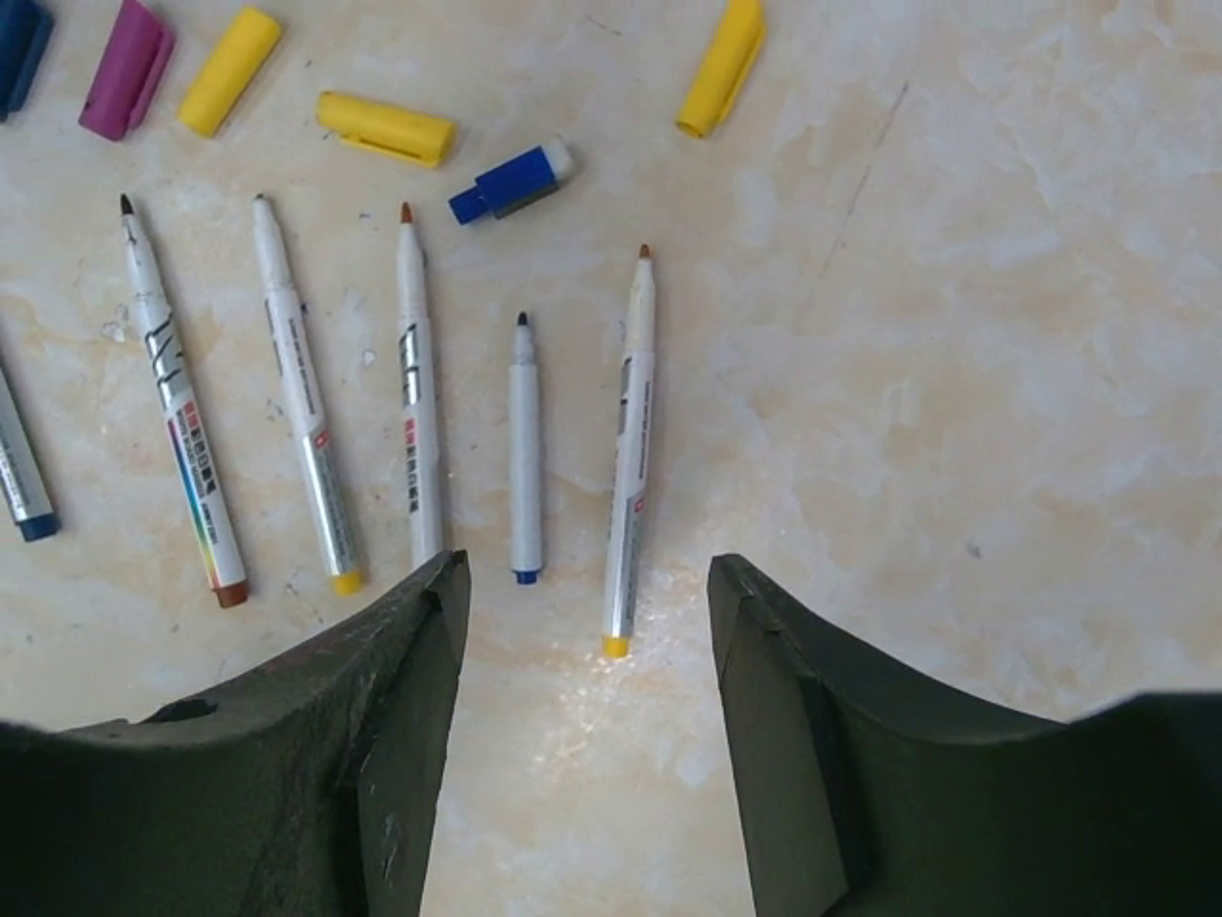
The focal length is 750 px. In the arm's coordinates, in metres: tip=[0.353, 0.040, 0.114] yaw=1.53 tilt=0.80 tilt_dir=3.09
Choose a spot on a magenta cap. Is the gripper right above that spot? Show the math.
Magenta cap: at (142, 39)
Going straight down, the gripper lands at: (591, 503)
Offset right in the image: about -0.138 m
Offset up in the image: about 0.142 m
Image right, in the arm's axes = (cos(yaw), sin(yaw)) = (cos(1.53), sin(1.53)) = (0.041, 0.999)
Image up, in the arm's axes = (-sin(yaw), cos(yaw)) = (-0.999, 0.041)
Move = offset right * image right + offset up * image up = -0.138 * (0.041, 0.999) + 0.142 * (-0.999, 0.041) = (-0.148, -0.132) m
Goal = tip + move = (0.353, 0.040) + (-0.148, -0.132) = (0.205, -0.092) m
Length of the move = sqrt((-0.148)^2 + (-0.132)^2) = 0.198 m
Lined up (within 0.02 m)? 0.198 >= 0.02, so no
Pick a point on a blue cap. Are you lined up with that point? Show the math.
Blue cap: at (41, 526)
Going straight down, the gripper lands at: (591, 503)
Offset right in the image: about -0.181 m
Offset up in the image: about -0.008 m
Image right, in the arm's axes = (cos(yaw), sin(yaw)) = (cos(1.53), sin(1.53)) = (0.041, 0.999)
Image up, in the arm's axes = (-sin(yaw), cos(yaw)) = (-0.999, 0.041)
Move = offset right * image right + offset up * image up = -0.181 * (0.041, 0.999) + (-0.008) * (-0.999, 0.041) = (0.001, -0.181) m
Goal = tip + move = (0.353, 0.040) + (0.001, -0.181) = (0.354, -0.141) m
Length of the move = sqrt(0.001^2 + (-0.181)^2) = 0.181 m
Lined up (within 0.02 m)? 0.181 >= 0.02, so no
